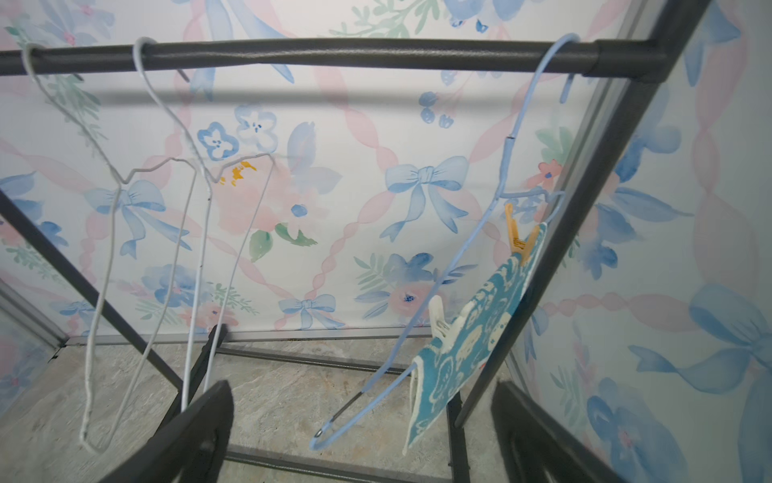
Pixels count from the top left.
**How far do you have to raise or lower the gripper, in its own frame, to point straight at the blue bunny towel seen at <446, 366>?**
down: 5.8 inches

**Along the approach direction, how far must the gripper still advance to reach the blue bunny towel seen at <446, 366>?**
5.4 inches

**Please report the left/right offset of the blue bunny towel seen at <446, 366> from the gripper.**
right: 3.1 inches

